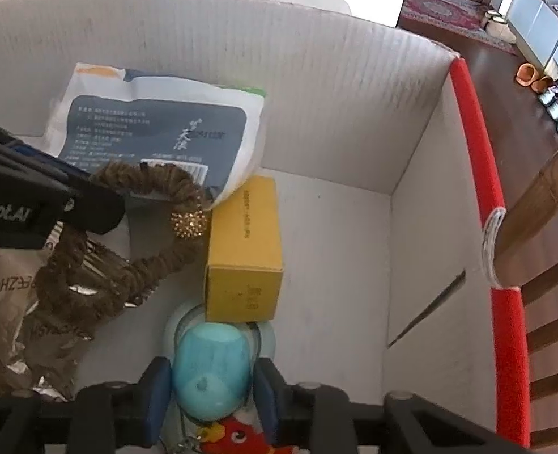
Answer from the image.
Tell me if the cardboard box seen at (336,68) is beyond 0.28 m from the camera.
no

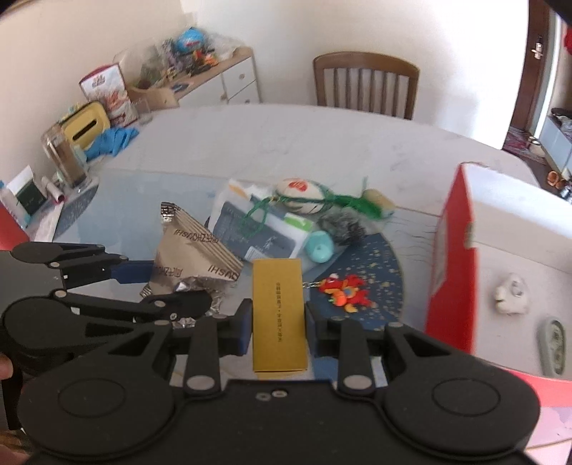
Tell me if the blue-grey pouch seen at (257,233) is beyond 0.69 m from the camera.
no

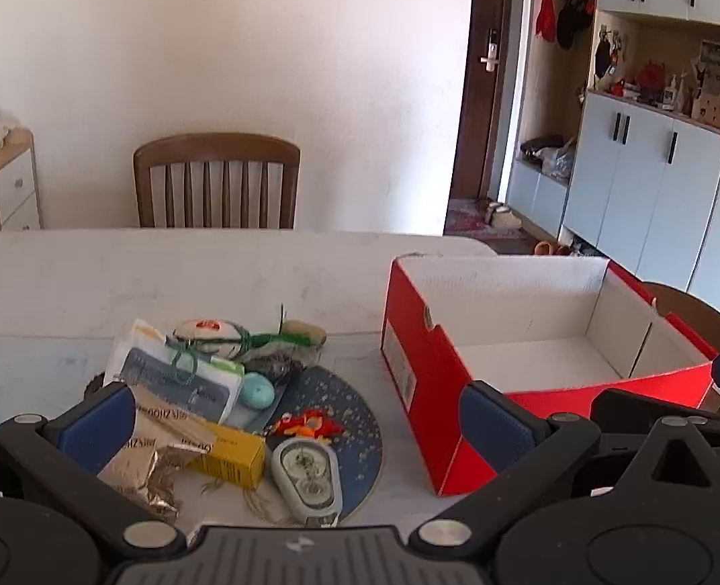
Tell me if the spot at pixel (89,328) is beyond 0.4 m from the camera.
yes

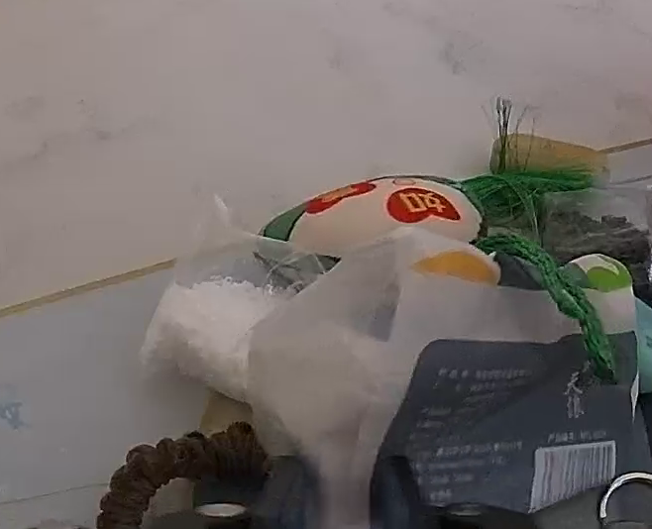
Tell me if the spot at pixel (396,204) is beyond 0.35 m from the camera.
no

